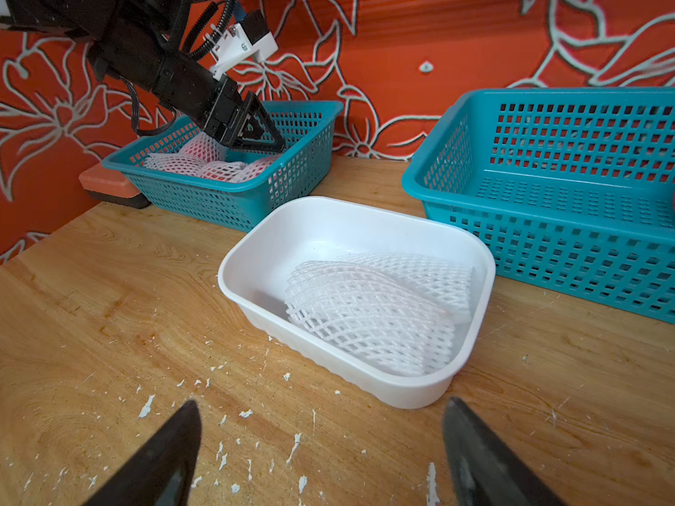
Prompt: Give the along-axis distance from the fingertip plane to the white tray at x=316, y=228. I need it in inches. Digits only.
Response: 12.1

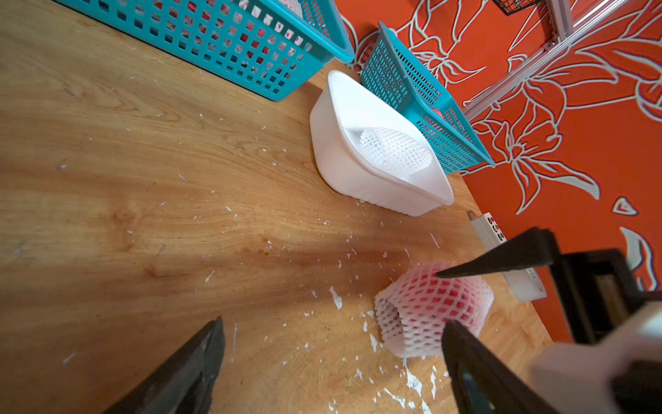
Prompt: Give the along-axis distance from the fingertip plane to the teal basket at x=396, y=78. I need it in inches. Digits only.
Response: 16.1

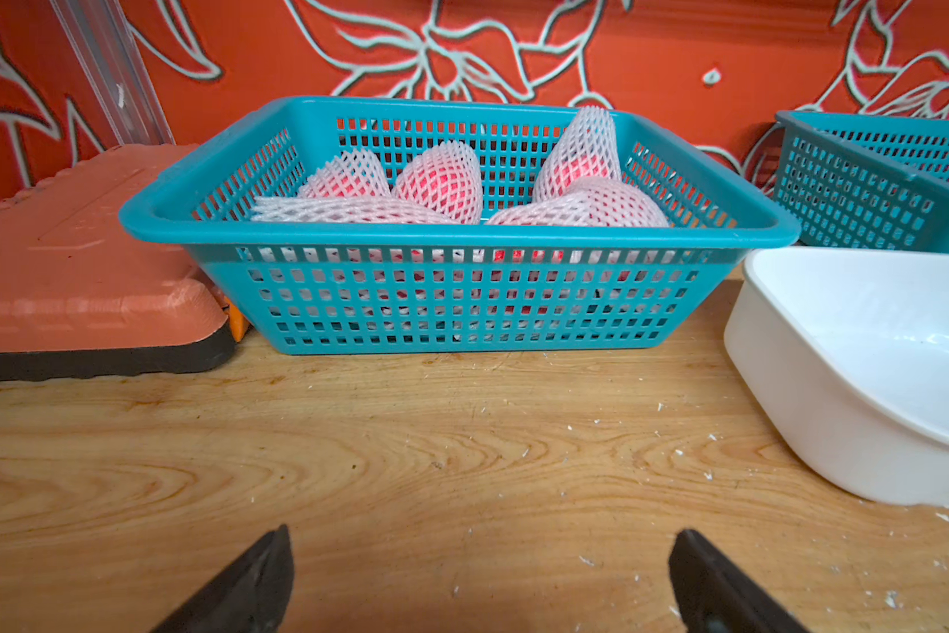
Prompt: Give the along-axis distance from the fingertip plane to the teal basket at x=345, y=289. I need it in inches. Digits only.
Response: 5.4

